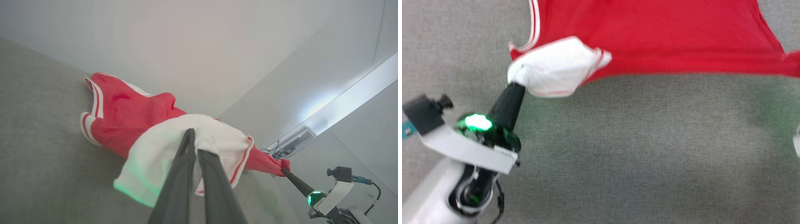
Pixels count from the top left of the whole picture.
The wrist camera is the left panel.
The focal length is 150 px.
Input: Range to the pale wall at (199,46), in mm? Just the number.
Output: 492
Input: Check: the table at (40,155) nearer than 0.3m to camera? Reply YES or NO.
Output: YES.
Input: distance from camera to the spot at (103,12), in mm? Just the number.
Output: 351
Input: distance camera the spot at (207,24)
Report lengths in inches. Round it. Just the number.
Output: 18
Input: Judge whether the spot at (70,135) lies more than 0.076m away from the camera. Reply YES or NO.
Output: YES.
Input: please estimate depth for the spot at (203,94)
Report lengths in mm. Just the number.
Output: 644
